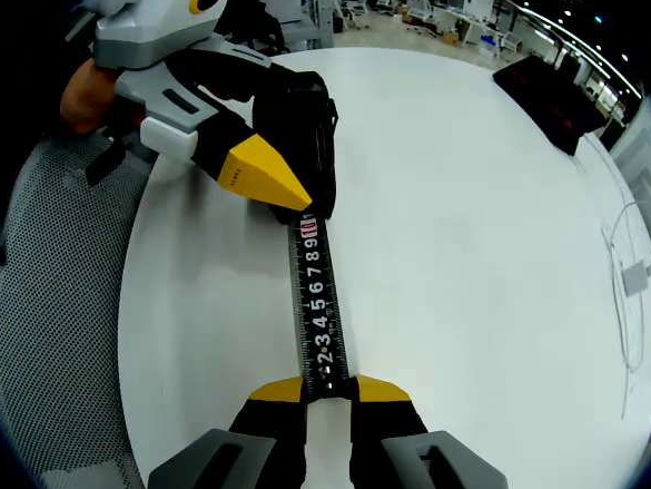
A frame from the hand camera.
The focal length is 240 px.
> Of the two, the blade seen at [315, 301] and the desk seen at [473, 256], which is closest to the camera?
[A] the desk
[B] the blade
[B] the blade
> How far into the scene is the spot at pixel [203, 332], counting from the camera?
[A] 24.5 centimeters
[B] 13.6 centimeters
[B] 13.6 centimeters
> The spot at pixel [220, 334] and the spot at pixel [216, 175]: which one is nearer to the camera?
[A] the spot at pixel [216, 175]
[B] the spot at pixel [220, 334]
[A] the spot at pixel [216, 175]
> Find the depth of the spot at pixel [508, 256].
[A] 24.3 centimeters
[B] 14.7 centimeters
[B] 14.7 centimeters
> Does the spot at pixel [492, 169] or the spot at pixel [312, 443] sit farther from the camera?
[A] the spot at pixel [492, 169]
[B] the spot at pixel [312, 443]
[A] the spot at pixel [492, 169]
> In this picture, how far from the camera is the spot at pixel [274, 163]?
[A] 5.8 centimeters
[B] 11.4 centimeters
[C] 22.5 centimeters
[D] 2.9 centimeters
[B] 11.4 centimeters
